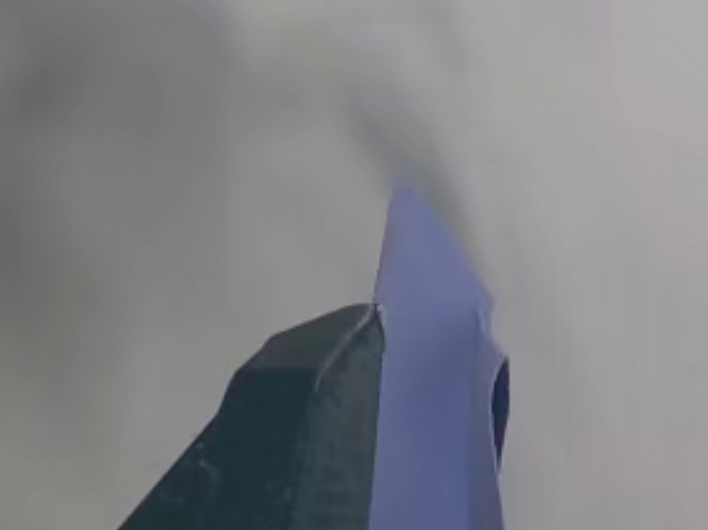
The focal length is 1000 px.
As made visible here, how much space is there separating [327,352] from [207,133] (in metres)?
0.148

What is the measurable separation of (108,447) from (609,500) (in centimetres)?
8.2

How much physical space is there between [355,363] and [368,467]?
0.010 meters

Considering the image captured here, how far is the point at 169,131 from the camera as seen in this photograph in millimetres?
222

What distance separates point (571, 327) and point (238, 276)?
0.065 metres

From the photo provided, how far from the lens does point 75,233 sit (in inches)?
7.83

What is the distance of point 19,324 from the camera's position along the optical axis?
18.3cm

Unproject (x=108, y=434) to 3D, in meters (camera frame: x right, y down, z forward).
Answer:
(-0.039, 0.027, 0.169)

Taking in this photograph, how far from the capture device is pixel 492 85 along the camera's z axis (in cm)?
24.9

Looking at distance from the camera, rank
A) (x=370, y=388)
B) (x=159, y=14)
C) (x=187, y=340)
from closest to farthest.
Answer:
(x=370, y=388) → (x=187, y=340) → (x=159, y=14)

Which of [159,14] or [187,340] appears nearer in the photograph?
[187,340]

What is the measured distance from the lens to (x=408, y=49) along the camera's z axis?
0.837ft

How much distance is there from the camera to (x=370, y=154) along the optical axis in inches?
8.83

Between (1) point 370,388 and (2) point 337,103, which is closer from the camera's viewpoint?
(1) point 370,388

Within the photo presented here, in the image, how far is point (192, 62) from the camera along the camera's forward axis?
0.240 meters

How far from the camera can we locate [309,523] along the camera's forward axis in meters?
0.070

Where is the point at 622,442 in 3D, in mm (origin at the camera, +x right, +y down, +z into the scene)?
(47, 31, 172)

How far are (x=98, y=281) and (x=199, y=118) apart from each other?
51 millimetres

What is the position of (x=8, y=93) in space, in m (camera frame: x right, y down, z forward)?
(-0.073, -0.037, 0.225)

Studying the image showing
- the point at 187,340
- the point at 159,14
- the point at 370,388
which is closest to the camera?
the point at 370,388

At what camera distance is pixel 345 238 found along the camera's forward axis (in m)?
0.204
